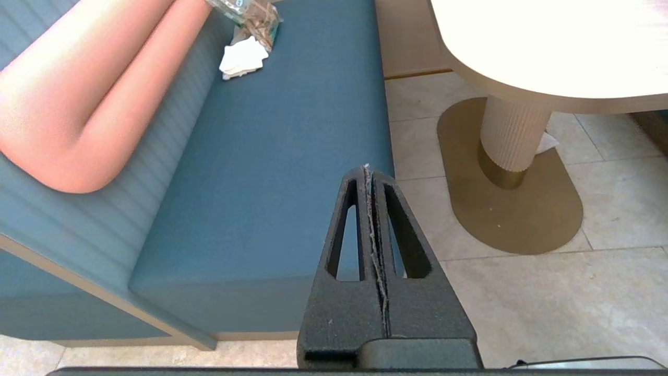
Q1. Pick the nearer of pixel column 113, row 98 and pixel column 519, row 186.
A1. pixel column 113, row 98

Q2. Measured from the camera, is pixel column 332, row 34 farther than pixel column 402, row 125? (yes/no)
A2. no

Q3. depth check: pixel column 523, row 45 vs pixel column 637, row 133, which is farther
A3. pixel column 637, row 133

Q4. Need depth of pixel column 489, row 237 from the camera. A rough figure will do.
A4. ~106 centimetres

